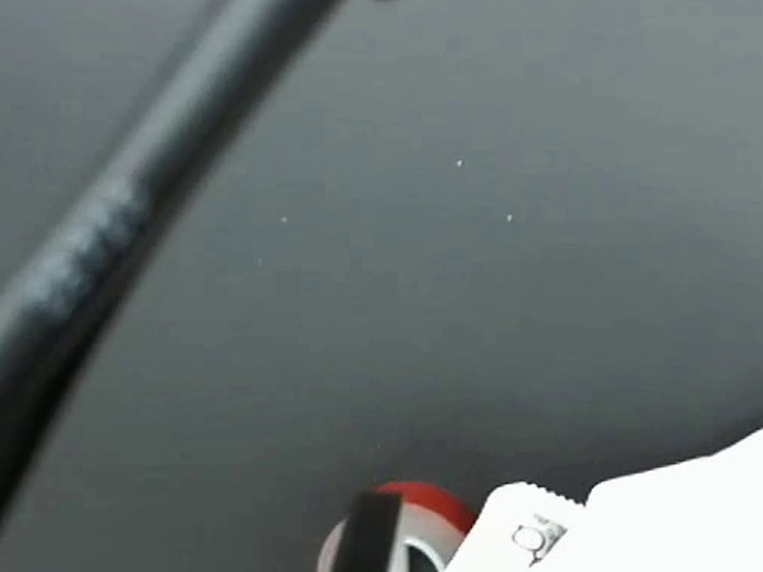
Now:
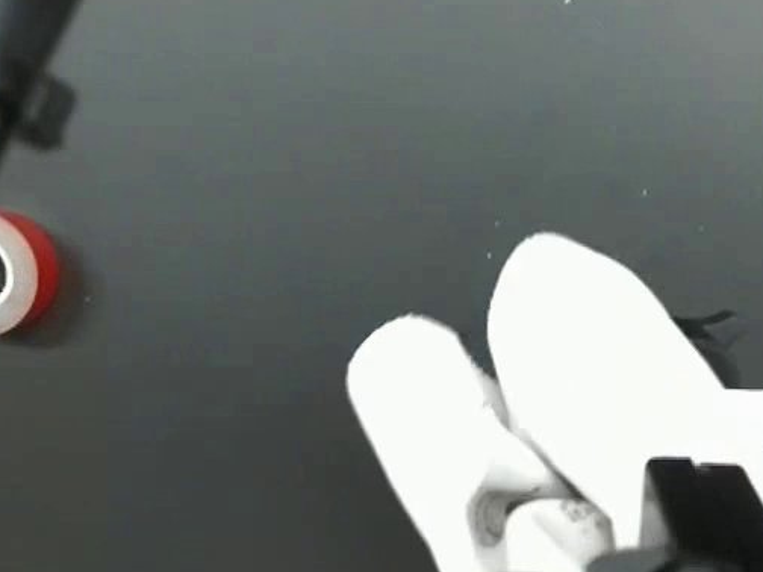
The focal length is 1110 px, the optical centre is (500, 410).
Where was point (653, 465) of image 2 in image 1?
moved
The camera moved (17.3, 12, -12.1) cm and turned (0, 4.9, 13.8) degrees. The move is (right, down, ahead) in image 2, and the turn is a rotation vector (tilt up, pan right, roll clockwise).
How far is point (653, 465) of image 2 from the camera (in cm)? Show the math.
In image 1: it moved, so can't triangulate
Depth ≈ 16.5 cm
